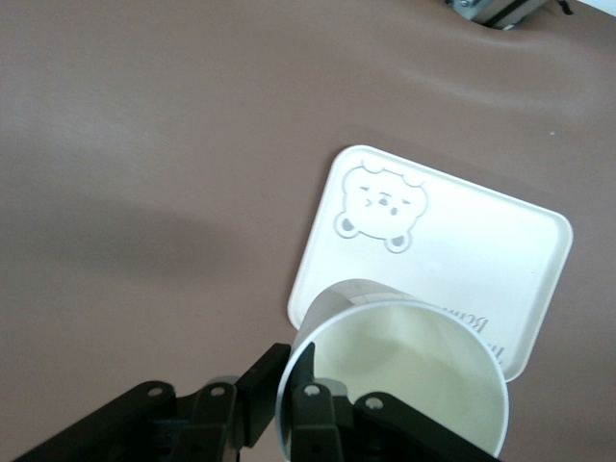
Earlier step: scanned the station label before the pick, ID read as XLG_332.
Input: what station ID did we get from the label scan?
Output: The station ID was XLG_332.
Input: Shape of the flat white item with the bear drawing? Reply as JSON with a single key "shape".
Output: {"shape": "rounded rectangle"}
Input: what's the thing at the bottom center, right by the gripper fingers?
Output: It's a white cup, tilted so its open end faces the camera.
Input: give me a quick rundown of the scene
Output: A black gripper is holding a white cup over a plain brown surface. Behind the cup is a white tray with rounded corners, a cartoon bear face and some printed lettering. Part of a metallic object shows at the top edge.
Input: Has pixel <115, 237> got more than 30 cm of space between it and the camera? Answer yes or no.
Output: Yes.
Input: The cup at <404, 376>: more than 9 cm from the lens or not? Answer yes or no.
Output: Yes.
